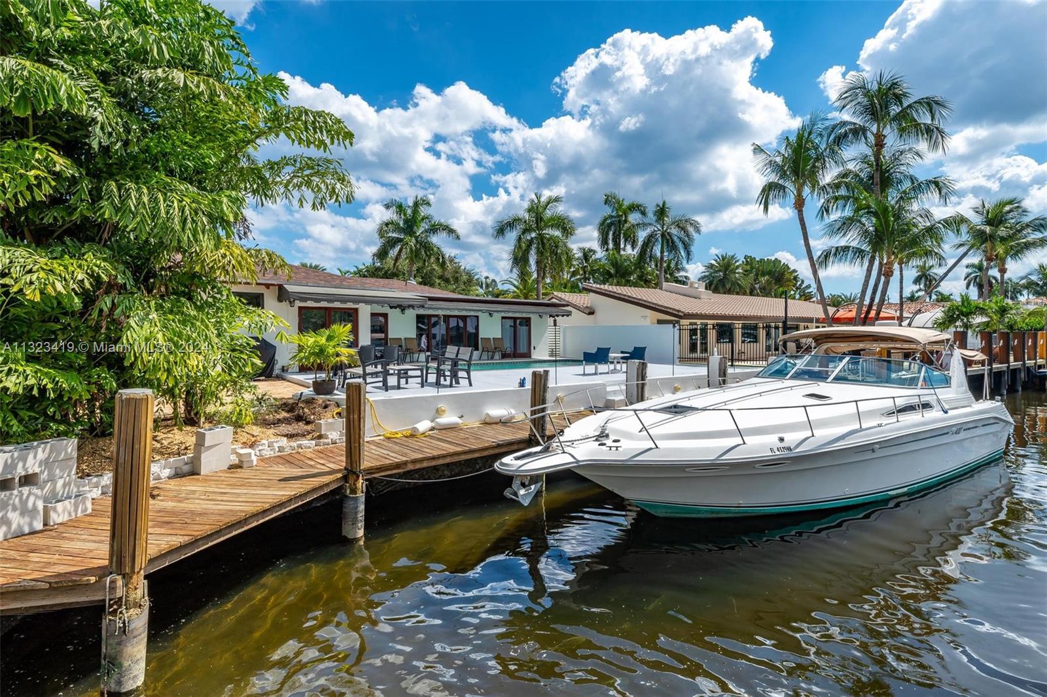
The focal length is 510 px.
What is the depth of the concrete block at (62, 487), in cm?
455.5
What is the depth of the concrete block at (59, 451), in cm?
448.8
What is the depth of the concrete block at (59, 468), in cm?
453.5
